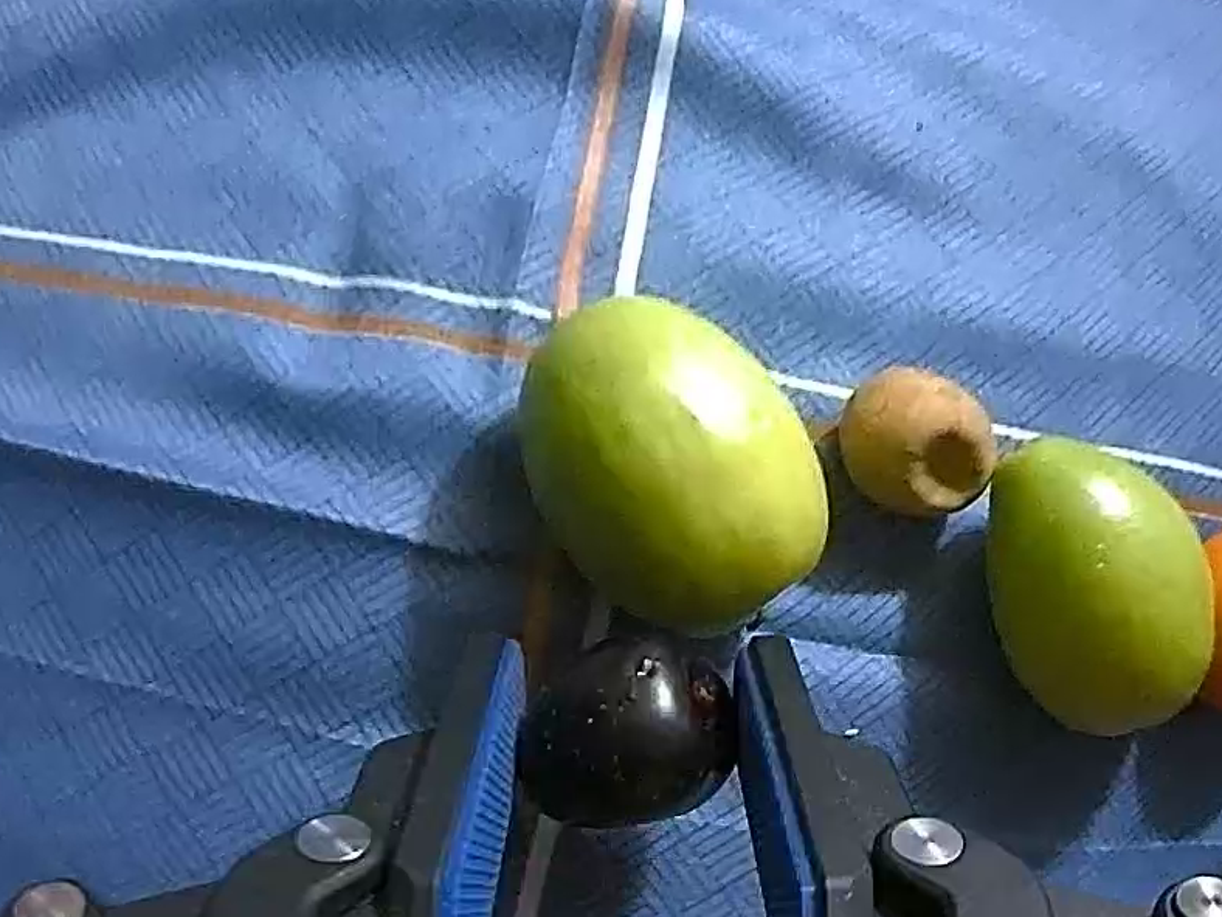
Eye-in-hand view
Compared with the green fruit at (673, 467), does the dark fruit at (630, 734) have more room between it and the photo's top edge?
yes
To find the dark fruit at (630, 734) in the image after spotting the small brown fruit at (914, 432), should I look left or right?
left
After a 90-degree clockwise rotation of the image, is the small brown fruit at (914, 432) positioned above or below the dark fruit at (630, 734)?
below
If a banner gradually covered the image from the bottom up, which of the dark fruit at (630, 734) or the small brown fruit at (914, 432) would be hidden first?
the dark fruit
